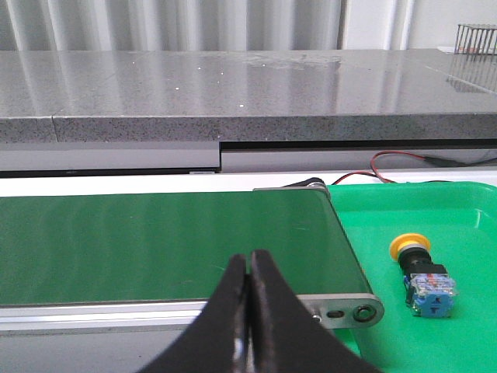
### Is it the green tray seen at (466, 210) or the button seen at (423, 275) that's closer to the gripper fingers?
the button

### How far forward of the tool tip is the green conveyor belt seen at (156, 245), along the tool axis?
approx. 0.174 m

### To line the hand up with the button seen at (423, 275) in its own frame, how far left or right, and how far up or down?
0.148 m to the right; 0.123 m down

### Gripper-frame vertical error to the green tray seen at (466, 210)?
0.135 m down

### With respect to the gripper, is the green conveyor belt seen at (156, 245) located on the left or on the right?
left

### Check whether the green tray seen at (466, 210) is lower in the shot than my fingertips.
no

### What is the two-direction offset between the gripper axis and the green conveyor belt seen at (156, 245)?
0.077 m to the left; 0.090 m down

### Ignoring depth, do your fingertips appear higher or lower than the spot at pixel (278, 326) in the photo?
higher

